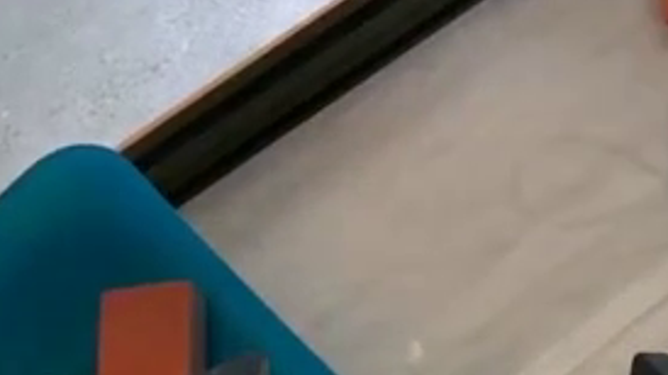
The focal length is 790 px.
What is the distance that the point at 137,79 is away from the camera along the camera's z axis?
4.439 feet

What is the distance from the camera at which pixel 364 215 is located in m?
0.25

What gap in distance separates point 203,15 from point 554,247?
1.22 meters

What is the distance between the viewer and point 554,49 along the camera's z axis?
26.6cm

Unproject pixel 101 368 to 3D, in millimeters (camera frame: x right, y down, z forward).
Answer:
(-68, 53, 230)

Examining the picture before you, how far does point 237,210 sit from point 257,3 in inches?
45.38

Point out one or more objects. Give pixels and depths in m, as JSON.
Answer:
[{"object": "red block", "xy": [147, 346], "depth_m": 0.231}]

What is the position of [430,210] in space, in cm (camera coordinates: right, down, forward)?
(3.1, 0.8, 25.0)

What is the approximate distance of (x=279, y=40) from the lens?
0.28 meters

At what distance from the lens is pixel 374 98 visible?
27.2cm

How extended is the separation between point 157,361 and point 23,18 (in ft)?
4.57

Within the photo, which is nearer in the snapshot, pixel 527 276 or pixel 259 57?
pixel 527 276

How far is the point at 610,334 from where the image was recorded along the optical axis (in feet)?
0.73

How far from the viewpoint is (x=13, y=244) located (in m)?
0.21

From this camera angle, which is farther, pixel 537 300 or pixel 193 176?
pixel 193 176

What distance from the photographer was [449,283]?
0.24 metres

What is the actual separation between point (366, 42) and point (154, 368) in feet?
0.41

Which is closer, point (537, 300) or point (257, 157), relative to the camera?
point (537, 300)
